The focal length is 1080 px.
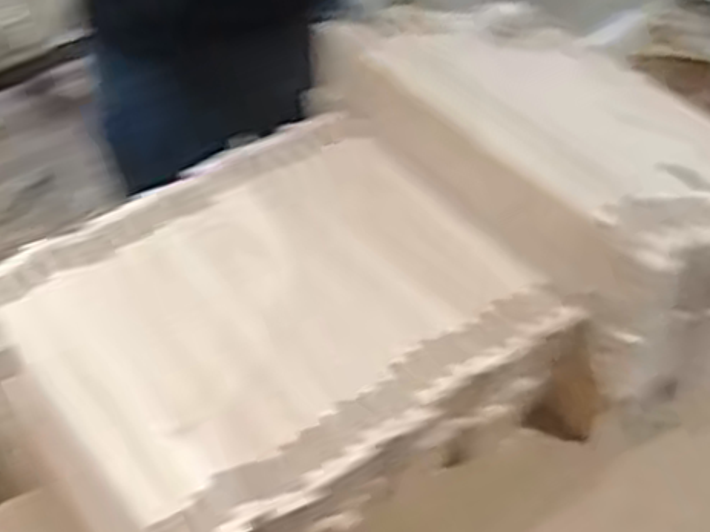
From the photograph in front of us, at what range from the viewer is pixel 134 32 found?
1328mm

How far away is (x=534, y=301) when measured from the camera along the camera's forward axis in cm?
91.6

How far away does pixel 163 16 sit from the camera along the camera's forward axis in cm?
132.4

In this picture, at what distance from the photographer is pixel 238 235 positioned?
99.4 centimetres

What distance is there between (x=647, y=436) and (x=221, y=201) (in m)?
0.458

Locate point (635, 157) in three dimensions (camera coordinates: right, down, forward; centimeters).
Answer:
(25.0, -9.7, 95.7)

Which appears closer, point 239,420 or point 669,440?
point 239,420

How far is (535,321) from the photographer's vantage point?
902mm

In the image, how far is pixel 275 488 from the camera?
81.3 centimetres

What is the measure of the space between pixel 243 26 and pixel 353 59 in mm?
317

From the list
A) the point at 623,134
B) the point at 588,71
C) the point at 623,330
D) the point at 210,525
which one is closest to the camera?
the point at 210,525

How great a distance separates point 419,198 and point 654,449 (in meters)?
0.320

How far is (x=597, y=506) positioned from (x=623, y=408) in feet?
0.302

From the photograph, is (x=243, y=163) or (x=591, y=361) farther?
(x=243, y=163)

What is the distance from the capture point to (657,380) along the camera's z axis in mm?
965

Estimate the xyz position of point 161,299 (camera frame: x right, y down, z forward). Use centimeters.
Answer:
(-16.3, 2.9, 92.5)

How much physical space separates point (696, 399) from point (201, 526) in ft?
1.560

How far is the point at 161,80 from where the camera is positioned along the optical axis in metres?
1.362

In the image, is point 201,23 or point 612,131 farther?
point 201,23

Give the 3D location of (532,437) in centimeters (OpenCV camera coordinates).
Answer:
(16.3, 15.8, 98.1)

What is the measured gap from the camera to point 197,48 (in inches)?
53.89

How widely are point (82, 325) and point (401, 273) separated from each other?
0.898ft

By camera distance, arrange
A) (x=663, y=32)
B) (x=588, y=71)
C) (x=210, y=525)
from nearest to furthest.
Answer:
(x=210, y=525), (x=588, y=71), (x=663, y=32)
